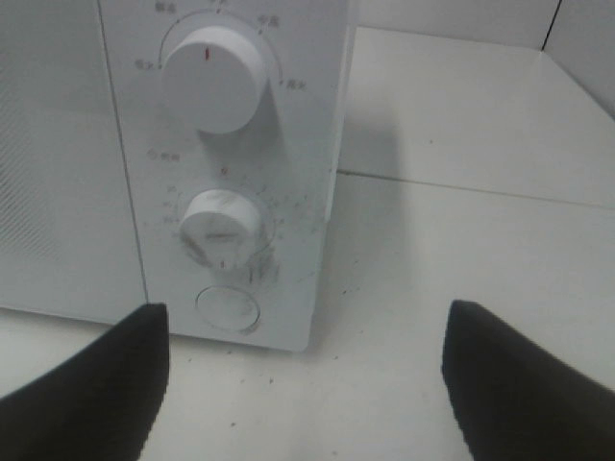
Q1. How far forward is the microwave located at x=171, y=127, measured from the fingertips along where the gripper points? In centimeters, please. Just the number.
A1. 10.7

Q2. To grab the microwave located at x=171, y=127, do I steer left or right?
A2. left

